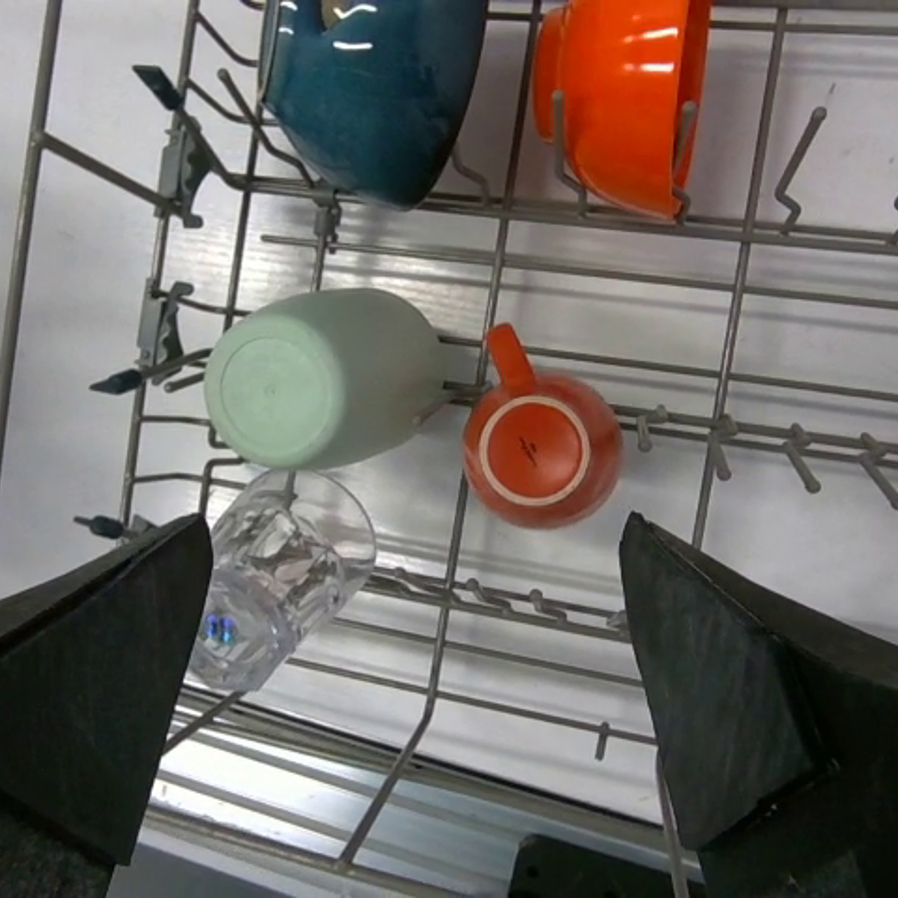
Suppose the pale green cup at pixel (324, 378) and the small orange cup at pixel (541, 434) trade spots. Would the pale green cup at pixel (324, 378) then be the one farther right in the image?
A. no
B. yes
B
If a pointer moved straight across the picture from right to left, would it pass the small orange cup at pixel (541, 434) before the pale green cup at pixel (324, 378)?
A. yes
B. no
A
